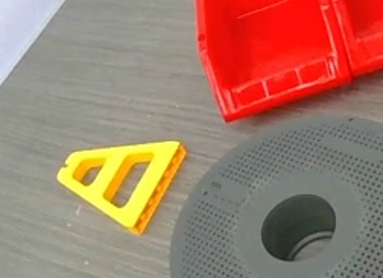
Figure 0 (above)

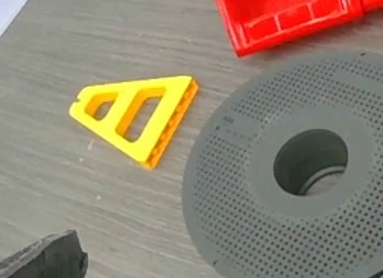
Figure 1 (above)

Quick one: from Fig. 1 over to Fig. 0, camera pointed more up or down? up
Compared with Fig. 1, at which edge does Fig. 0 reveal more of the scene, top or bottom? top
